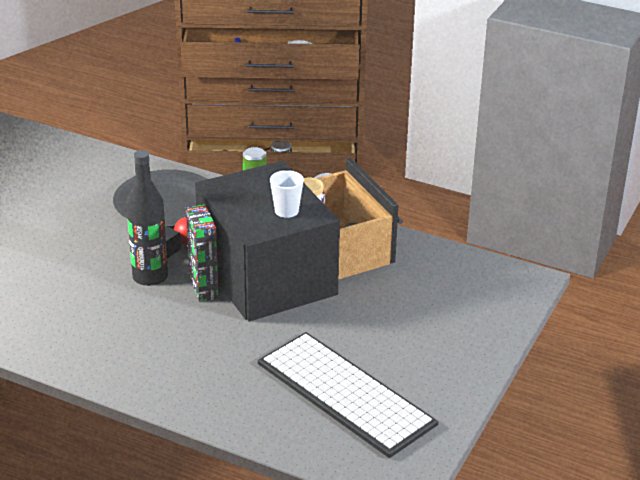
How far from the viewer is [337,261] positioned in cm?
275.0

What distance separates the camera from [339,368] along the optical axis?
257.9 cm

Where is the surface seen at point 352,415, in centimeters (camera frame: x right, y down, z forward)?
(6.0, 32.4, 246.9)

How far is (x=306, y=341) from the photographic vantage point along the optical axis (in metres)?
2.649

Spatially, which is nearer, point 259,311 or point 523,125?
point 259,311

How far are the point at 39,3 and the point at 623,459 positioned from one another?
3136 mm

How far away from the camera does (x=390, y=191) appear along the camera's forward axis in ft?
15.334

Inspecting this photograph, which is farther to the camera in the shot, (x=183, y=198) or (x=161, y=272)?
(x=183, y=198)

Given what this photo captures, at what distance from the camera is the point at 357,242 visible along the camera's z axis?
278.7cm

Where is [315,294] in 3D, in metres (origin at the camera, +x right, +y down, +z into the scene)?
(-0.009, 0.113, 2.769)

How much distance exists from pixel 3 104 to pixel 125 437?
1972 mm

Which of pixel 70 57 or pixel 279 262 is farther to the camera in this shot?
pixel 70 57

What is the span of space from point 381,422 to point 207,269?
20.43 inches

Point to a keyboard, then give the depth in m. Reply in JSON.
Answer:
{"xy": [348, 394], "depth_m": 2.517}

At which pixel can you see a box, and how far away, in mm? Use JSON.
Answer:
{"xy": [202, 252], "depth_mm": 2706}

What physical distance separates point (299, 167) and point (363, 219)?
1.743 meters

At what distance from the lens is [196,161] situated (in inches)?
181.97

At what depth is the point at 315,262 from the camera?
2.722 meters

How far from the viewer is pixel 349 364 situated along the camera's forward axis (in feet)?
8.494
